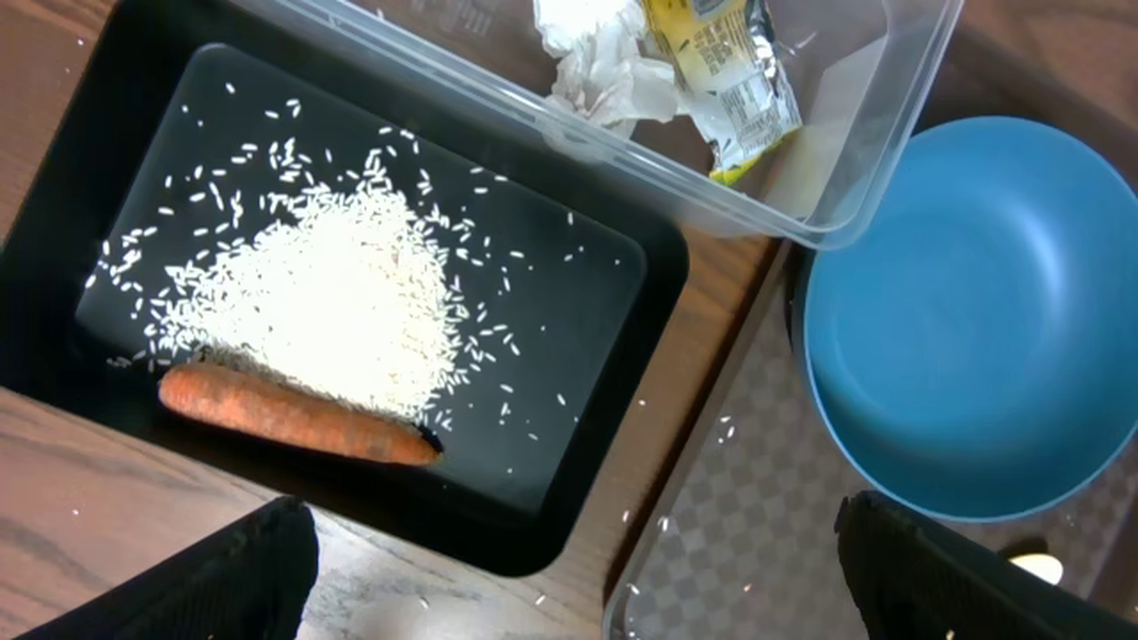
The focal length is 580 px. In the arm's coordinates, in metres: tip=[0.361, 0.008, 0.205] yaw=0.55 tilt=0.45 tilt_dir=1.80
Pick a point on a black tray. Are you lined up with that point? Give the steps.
Black tray: at (484, 512)
Where the gripper would land: (510, 373)
Offset right in the picture ≈ -0.013 m
Offset up in the picture ≈ -0.073 m
Picture right, in the arm's axes = (cos(yaw), sin(yaw)) = (cos(0.55), sin(0.55)) = (0.853, 0.523)
Picture up, in the arm's axes = (-sin(yaw), cos(yaw)) = (-0.523, 0.853)
Move = offset right · picture right + offset up · picture up = -0.013 · (0.853, 0.523) + (-0.073) · (-0.523, 0.853) = (0.027, -0.069) m
Target = tip + move = (0.361, 0.008) + (0.027, -0.069) = (0.388, -0.061) m
Length of the move = √(0.027² + (-0.069)²) = 0.074 m
Lined up (within 0.02 m)? 0.074 ≥ 0.02, so no
